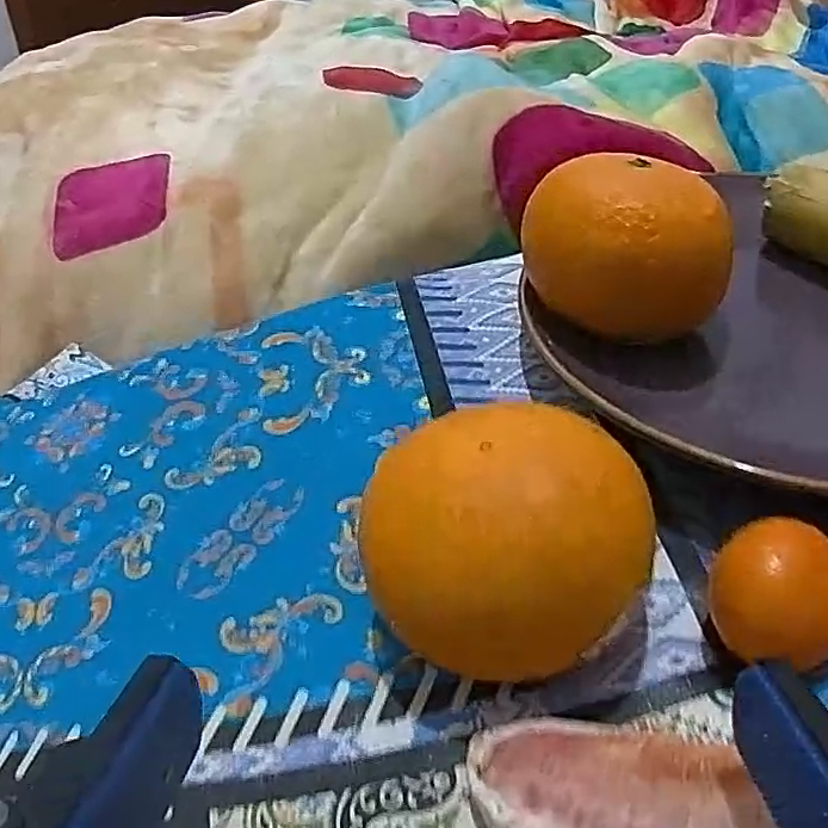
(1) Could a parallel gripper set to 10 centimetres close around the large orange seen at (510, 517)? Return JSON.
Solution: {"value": true}
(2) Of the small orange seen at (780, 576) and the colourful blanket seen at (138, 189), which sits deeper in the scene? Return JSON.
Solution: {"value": "colourful blanket"}
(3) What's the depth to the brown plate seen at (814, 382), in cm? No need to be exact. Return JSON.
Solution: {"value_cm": 21}
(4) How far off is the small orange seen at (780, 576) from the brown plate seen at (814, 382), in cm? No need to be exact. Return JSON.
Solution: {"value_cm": 10}
